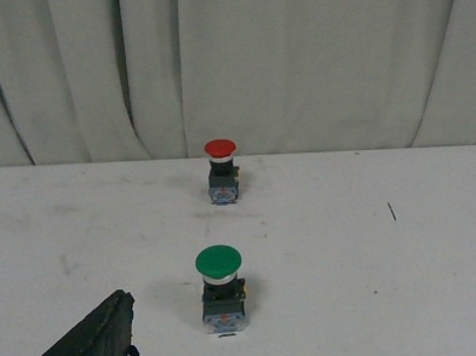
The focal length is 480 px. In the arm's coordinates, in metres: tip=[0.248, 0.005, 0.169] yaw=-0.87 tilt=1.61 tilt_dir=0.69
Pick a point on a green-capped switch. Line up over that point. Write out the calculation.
Green-capped switch: pixel (219, 291)
Where the gripper would land: below the picture
Offset right in the picture ≈ -0.057 m
Offset up in the picture ≈ 0.240 m
Picture right, in the arm's axes = (cos(yaw), sin(yaw)) = (cos(-0.87), sin(-0.87)) = (0.645, -0.764)
Picture up, in the arm's axes = (-sin(yaw), cos(yaw)) = (0.764, 0.645)
Move = offset right × picture right + offset up × picture up = -0.057 × (0.645, -0.764) + 0.240 × (0.764, 0.645) = (0.147, 0.198) m
Goal = tip + move = (0.248, 0.005) + (0.147, 0.198) = (0.395, 0.203) m
Length of the move = √(0.147² + 0.198²) = 0.247 m
Already lined up (within 0.02 m)? 0.247 ≥ 0.02, so no
